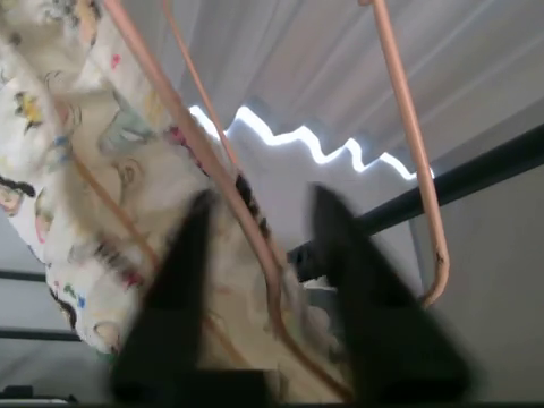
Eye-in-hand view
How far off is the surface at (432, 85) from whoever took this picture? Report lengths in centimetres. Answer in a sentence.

The distance from the camera to the surface at (432, 85) comes out to 113.7 cm.

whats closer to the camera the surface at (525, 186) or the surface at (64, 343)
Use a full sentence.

In this photo, of the surface at (525, 186) and the surface at (64, 343), the one closer to the camera is the surface at (64, 343).

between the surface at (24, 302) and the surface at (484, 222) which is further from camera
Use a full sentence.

Between the surface at (24, 302) and the surface at (484, 222), the greater distance from the camera belongs to the surface at (484, 222).

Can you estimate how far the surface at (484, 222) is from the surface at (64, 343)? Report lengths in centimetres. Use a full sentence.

From the surface at (64, 343) to the surface at (484, 222) it is 131.9 cm.

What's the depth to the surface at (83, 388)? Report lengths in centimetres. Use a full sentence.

Along the camera's viewing axis, the surface at (83, 388) is 86.7 cm out.

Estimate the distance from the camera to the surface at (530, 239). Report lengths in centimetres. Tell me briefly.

The surface at (530, 239) is at a depth of 115.8 cm.

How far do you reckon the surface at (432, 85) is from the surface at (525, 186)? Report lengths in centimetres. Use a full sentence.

The distance of the surface at (432, 85) from the surface at (525, 186) is about 42.1 cm.

